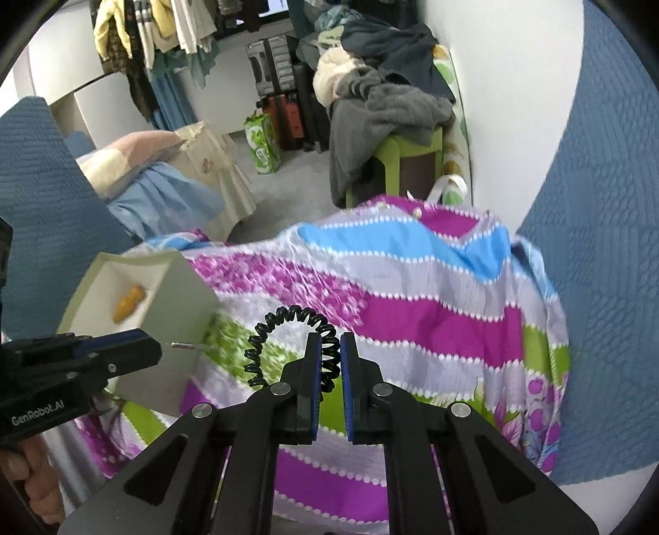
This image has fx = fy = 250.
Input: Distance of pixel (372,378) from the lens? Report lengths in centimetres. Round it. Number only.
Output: 9
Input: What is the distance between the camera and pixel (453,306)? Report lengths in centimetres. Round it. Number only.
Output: 29
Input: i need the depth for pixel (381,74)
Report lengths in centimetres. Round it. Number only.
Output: 58
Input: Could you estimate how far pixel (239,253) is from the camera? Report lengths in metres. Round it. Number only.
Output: 0.35
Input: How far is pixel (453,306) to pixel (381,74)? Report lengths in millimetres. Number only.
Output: 710
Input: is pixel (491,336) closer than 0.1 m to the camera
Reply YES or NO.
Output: NO
